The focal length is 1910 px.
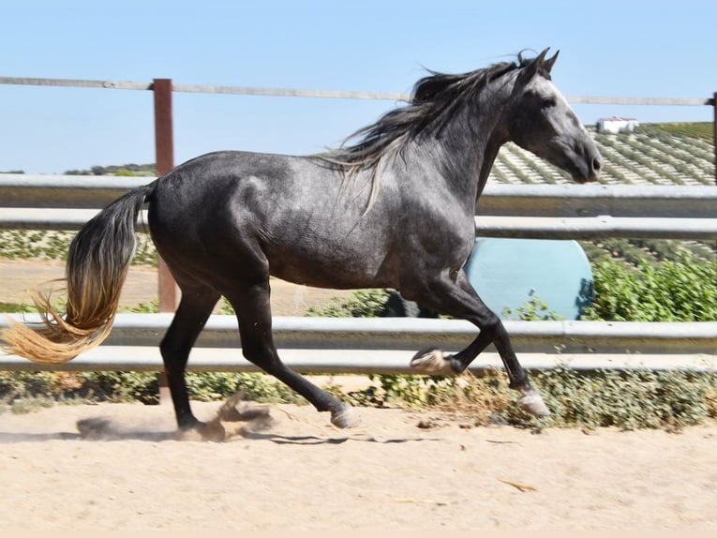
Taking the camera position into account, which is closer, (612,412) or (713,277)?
(612,412)

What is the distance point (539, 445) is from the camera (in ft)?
32.7

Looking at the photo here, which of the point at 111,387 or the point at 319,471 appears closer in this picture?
the point at 319,471

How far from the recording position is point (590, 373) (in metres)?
11.6

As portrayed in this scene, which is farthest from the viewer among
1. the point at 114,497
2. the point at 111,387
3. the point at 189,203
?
the point at 111,387

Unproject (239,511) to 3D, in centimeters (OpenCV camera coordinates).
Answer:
(-46, 94, 738)

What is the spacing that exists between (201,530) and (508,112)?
177 inches

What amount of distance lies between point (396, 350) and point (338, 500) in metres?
3.97

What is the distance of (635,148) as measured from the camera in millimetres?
14945

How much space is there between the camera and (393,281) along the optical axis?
415 inches

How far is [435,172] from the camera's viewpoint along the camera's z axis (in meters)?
10.6

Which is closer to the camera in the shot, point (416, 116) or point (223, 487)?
point (223, 487)

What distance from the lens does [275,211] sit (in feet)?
32.7

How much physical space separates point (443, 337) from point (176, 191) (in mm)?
2442

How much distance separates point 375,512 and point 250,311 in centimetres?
284

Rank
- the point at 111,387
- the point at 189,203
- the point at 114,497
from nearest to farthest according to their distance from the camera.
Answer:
the point at 114,497
the point at 189,203
the point at 111,387

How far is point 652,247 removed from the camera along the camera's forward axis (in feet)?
54.5

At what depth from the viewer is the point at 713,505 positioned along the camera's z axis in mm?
7722

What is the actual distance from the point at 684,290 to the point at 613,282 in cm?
56

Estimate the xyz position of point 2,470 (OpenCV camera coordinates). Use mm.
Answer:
(-1599, 903, 8571)

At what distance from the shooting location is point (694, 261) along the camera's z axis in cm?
1603

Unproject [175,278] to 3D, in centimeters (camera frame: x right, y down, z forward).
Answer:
(-102, 5, 1061)

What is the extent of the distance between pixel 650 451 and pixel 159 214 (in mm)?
2820
